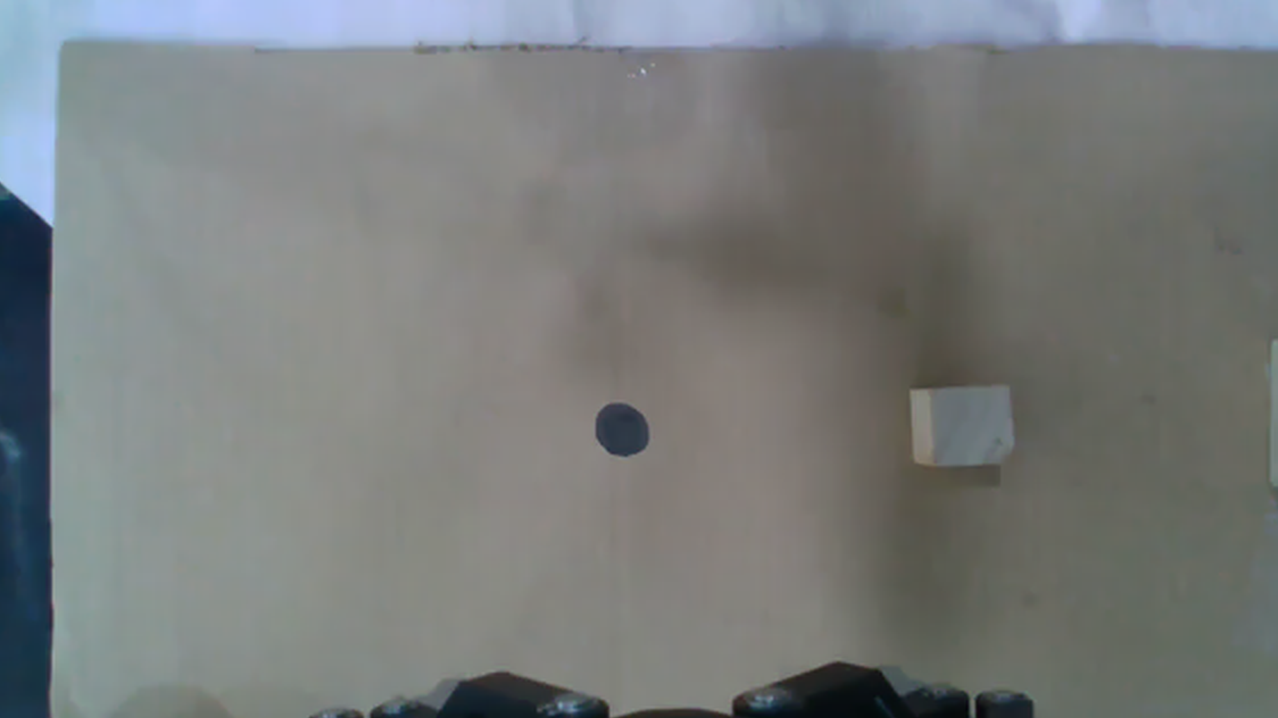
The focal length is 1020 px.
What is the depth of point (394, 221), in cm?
42.0
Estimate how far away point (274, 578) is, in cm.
41.9
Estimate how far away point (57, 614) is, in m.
0.418
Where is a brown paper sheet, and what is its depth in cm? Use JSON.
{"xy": [405, 253], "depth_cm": 42.0}
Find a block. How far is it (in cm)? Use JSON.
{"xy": [963, 423], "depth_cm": 39.1}
